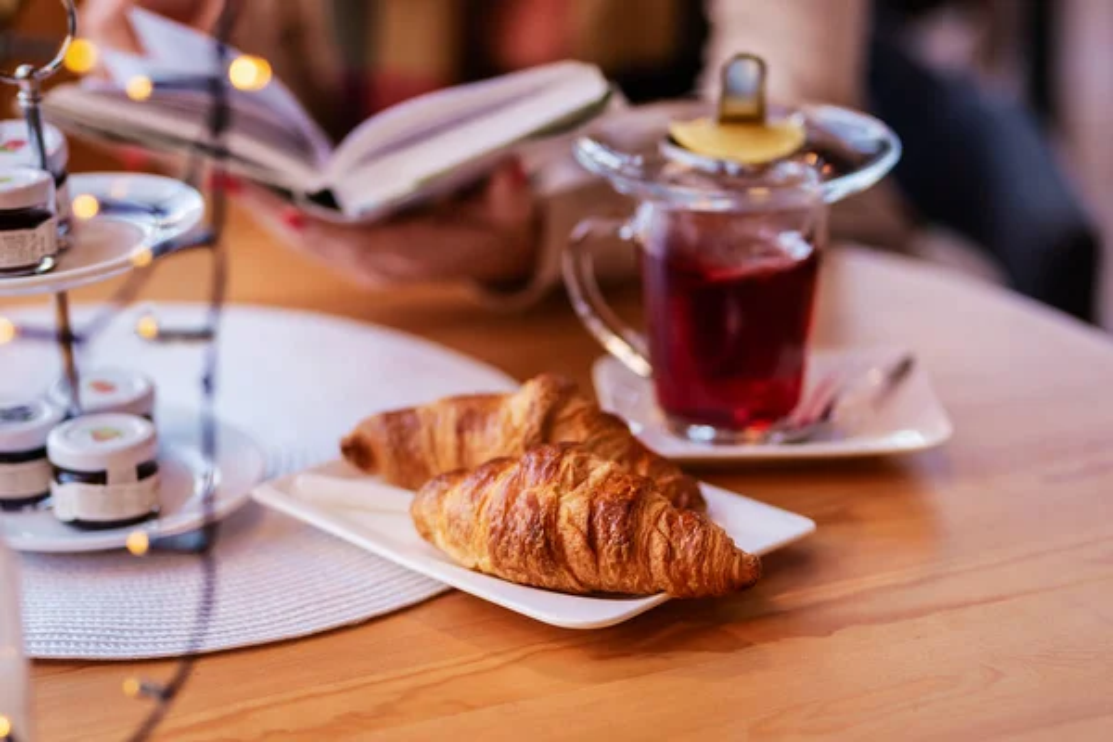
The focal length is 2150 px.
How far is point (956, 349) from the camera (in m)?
1.066
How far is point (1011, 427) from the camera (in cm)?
97.2
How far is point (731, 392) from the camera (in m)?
0.923
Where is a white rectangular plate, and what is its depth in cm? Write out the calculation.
Location: (525, 601)
Edges: (258, 496), (804, 535)
Size in pixels = √((804 − 258)² + (535 − 496)²) = 547 px
Actual size ≈ 21.3 cm
Depth = focal length × actual size / size in pixels = 2150 × 21.3 / 547 = 83.7 cm
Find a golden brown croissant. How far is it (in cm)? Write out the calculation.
Location: (503, 434)
Edges: (351, 434), (692, 479)
Size in pixels = √((692 − 351)² + (479 − 434)²) = 344 px
Actual size ≈ 13.7 cm
Depth = focal length × actual size / size in pixels = 2150 × 13.7 / 344 = 85.6 cm
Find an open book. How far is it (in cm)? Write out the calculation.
Location: (299, 143)
Edges: (43, 104), (600, 110)
Size in pixels = √((600 − 43)² + (110 − 104)²) = 557 px
Actual size ≈ 25.3 cm
Depth = focal length × actual size / size in pixels = 2150 × 25.3 / 557 = 97.7 cm
